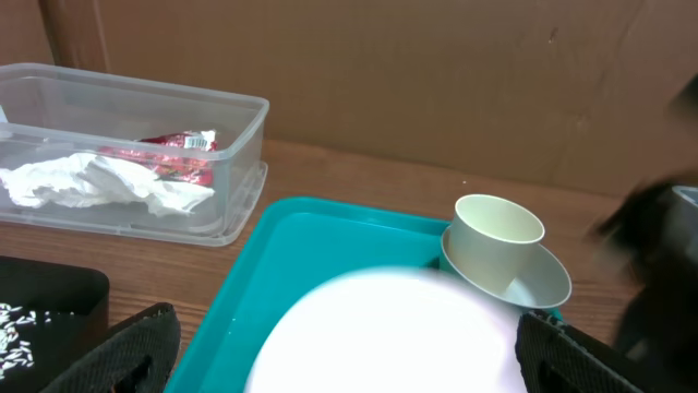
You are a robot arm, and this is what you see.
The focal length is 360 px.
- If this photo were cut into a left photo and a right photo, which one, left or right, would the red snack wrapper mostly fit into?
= left
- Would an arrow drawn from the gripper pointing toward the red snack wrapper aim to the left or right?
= left
